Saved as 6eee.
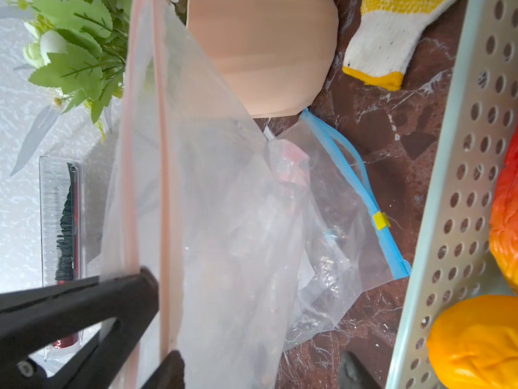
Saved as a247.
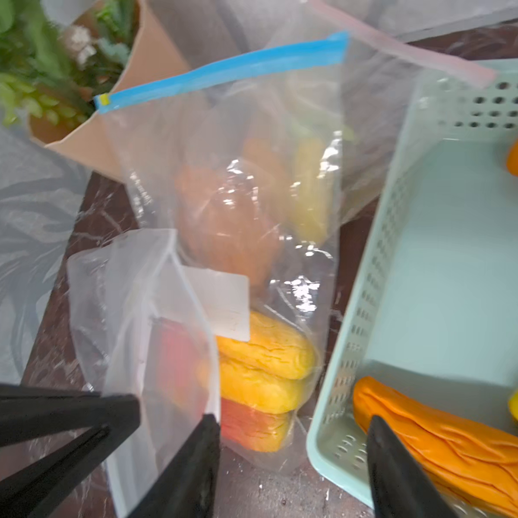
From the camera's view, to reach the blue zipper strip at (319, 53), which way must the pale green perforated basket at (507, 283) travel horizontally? left
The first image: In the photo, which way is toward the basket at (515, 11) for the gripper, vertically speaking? up
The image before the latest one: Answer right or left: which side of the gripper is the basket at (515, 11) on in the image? right
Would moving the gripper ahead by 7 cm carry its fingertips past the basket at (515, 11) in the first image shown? no
